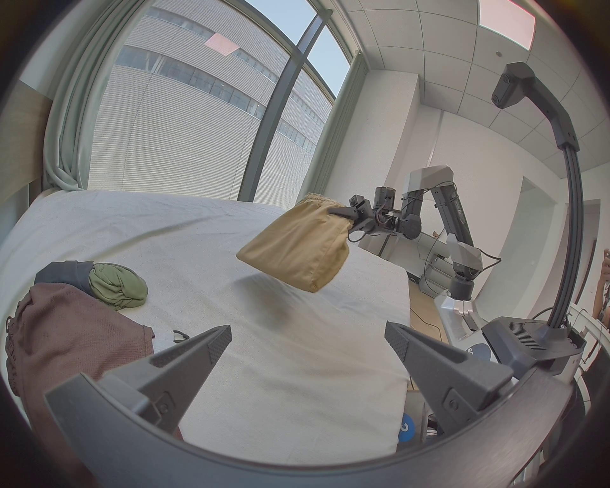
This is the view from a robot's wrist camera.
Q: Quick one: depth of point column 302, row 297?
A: 0.445 m
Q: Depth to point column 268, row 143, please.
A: 1.373 m
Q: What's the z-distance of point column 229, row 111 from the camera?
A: 1.038 m
